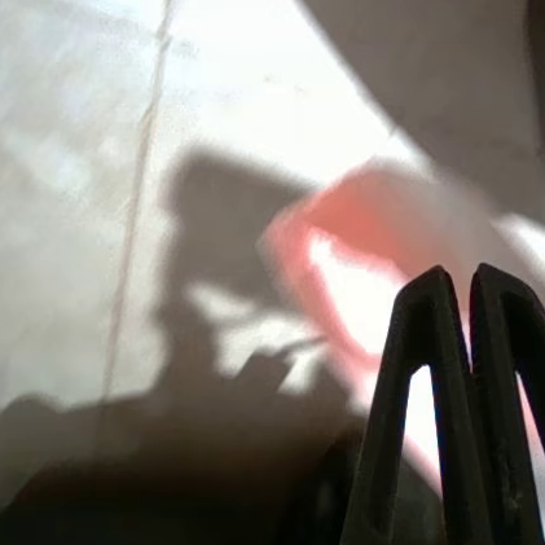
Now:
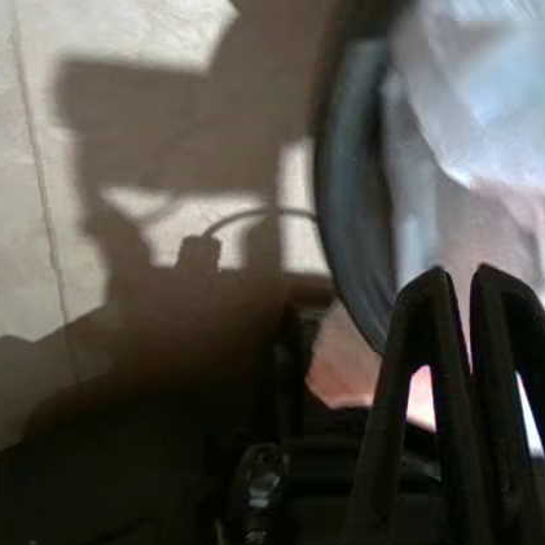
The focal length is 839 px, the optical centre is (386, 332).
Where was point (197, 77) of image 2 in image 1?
[326, 203]
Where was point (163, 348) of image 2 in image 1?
[197, 447]
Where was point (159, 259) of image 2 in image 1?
[223, 364]
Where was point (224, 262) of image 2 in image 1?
[288, 384]
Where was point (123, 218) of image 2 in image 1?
[200, 316]
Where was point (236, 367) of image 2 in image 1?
[266, 483]
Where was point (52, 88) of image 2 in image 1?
[171, 173]
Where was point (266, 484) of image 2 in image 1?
out of view
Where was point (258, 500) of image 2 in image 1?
out of view
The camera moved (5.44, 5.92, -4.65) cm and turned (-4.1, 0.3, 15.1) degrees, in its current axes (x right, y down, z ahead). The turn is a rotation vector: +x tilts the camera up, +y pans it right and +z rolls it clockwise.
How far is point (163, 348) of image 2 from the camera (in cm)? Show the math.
In image 1: (197, 447)
Lens distortion: small
Corrected for the turn = (197, 447) rotated by (4.1, -0.3, -15.1) degrees = (223, 432)
Shift in y = 432 - 348 = 84 px
Pixels from centre = 432 - 332 = 100 px
Depth = (focal length × move down - pixels from centre × move ahead) / shift = (839 × 5.92 - 100 × (-4.65)) / 84 = (4966.88 - (-465)) / 84 = 5431.88 / 84 = 64.7 cm
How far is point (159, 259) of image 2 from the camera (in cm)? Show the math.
In image 1: (223, 364)
Lens distortion: small
Corrected for the turn = (223, 364) rotated by (4.1, -0.3, -15.1) degrees = (225, 347)
Shift in y = 347 - 259 = 88 px
Pixels from centre = 347 - 332 = 15 px
Depth = (focal length × move down - pixels from centre × move ahead) / shift = (839 × 5.92 - 15 × (-4.65)) / 88 = (4966.88 - (-69.75)) / 88 = 5036.63 / 88 = 57.2 cm
